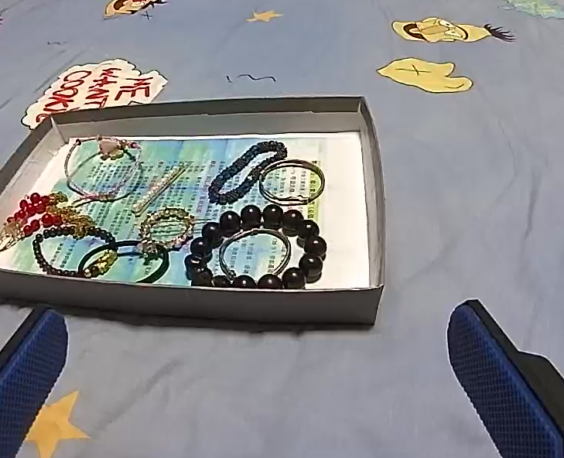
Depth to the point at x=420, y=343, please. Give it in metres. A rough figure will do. 0.25 m.
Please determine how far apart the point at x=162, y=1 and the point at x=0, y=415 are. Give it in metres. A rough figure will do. 0.76 m.
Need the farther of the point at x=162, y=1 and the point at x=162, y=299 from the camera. The point at x=162, y=1.
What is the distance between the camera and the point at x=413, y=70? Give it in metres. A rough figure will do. 0.47 m.
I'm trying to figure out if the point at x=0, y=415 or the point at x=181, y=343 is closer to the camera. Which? The point at x=0, y=415.
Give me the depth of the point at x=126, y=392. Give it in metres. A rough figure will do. 0.24 m.
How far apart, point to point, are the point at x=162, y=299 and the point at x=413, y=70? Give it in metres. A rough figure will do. 0.36 m.
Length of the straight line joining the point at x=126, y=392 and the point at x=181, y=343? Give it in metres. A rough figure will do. 0.04 m.
